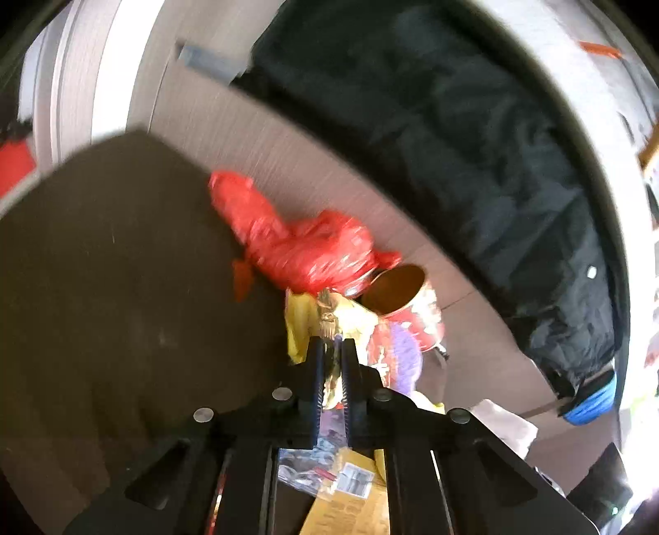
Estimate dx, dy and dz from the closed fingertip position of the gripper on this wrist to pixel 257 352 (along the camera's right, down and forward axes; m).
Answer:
(-0.054, 0.021, 0.045)

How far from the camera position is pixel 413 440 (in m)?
0.05

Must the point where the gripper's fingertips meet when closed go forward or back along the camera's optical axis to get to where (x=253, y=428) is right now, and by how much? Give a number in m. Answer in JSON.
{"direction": "back", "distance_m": 0.068}

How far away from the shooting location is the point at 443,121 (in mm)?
141

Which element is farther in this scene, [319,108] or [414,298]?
[414,298]

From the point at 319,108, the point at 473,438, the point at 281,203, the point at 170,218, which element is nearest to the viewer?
the point at 473,438

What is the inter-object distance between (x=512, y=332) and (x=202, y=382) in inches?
13.27

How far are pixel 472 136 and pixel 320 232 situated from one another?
13.7 centimetres

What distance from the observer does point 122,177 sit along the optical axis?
0.562 feet

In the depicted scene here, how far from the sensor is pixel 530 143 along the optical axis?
0.12 m

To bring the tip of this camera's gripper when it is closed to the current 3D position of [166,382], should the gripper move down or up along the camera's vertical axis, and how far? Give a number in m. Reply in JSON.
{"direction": "down", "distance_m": 0.033}

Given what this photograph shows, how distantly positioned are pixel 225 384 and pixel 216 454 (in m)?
0.10

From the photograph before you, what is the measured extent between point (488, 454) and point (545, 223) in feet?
0.66

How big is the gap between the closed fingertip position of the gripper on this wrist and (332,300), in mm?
23

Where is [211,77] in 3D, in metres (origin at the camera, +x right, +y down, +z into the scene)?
(-0.119, -0.198, 0.173)

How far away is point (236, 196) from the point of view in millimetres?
180

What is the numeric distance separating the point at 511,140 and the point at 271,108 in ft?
0.66

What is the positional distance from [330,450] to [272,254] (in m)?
0.15

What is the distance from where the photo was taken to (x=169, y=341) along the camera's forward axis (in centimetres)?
14.1

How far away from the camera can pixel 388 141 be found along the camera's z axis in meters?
0.17

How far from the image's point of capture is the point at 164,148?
0.22m

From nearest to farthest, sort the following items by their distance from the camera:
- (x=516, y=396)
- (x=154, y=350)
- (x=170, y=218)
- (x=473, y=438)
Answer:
(x=473, y=438)
(x=154, y=350)
(x=170, y=218)
(x=516, y=396)

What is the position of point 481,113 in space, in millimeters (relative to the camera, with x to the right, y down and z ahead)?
(104, -113, 125)

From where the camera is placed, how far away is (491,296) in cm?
23.0

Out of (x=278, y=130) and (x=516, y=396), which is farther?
(x=516, y=396)

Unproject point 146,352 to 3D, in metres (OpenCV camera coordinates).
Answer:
(-0.119, 0.049, 0.128)

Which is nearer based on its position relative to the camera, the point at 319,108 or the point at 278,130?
the point at 319,108
